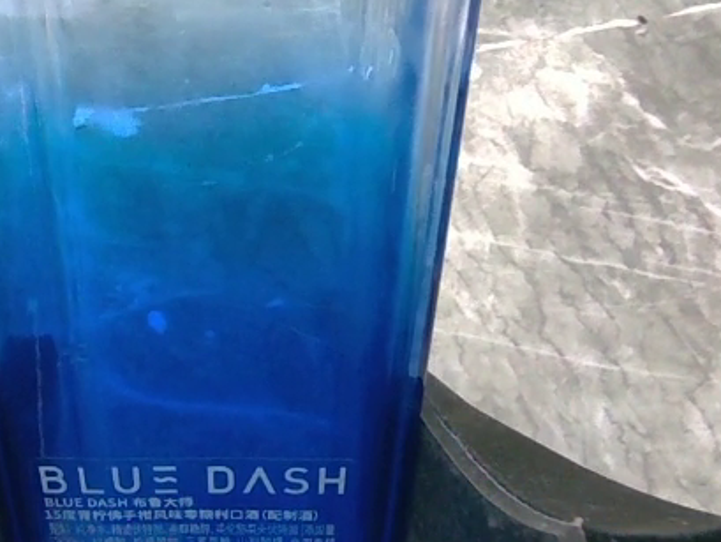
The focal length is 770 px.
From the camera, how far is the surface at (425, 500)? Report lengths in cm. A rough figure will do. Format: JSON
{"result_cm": 10}
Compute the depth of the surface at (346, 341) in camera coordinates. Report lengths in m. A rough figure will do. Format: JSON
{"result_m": 0.09}
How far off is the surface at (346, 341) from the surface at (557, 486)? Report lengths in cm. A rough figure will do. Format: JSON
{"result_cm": 3}
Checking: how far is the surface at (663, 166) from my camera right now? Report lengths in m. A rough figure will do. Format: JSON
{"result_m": 0.28}
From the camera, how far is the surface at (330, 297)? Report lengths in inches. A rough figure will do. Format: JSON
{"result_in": 4}
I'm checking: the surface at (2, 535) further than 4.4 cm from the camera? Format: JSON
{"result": true}
